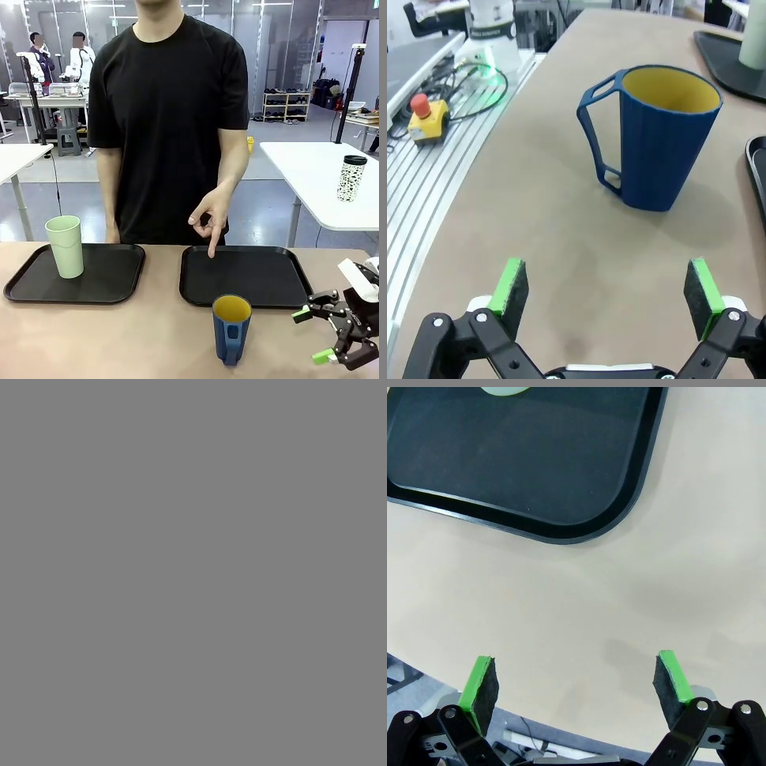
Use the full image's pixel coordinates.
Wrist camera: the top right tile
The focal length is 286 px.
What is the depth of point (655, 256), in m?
0.241
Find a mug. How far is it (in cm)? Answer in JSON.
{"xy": [663, 139], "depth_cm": 19.2}
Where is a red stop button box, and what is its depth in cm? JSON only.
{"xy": [426, 118], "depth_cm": 48.4}
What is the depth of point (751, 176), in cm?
30.6
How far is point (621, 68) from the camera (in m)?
0.470
